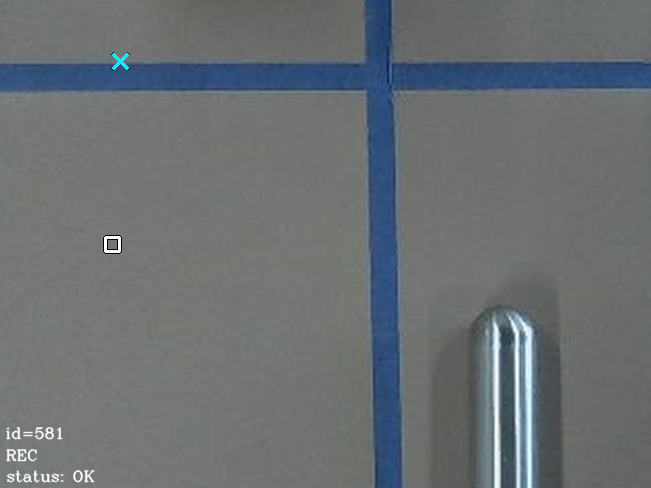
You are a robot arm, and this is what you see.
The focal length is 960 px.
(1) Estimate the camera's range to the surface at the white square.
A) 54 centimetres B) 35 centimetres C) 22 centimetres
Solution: B) 35 centimetres
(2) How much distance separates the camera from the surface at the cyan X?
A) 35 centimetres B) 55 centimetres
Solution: A) 35 centimetres
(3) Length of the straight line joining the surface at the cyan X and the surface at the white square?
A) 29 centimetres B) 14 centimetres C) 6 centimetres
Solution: C) 6 centimetres
